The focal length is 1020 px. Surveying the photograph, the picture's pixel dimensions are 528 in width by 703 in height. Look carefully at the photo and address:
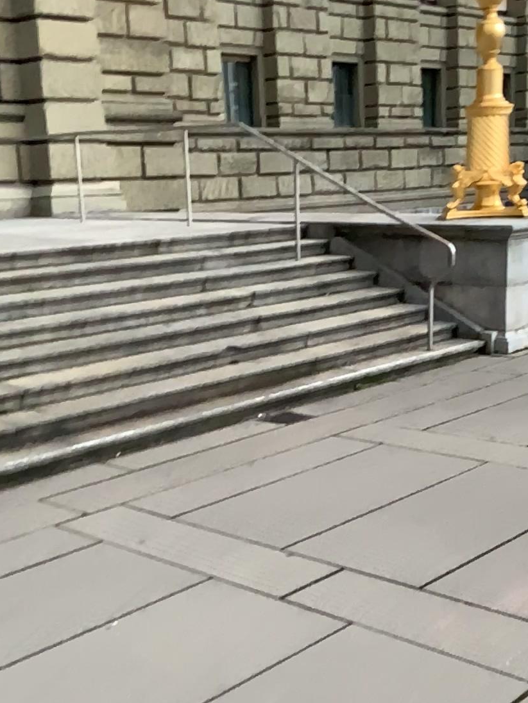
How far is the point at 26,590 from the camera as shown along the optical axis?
13.4ft

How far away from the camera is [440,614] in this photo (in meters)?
3.67

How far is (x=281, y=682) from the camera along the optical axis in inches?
127

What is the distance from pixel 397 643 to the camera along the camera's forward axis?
3.45 m

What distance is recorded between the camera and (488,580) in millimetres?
3950

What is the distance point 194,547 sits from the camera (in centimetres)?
452

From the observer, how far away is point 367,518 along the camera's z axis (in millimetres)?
4757
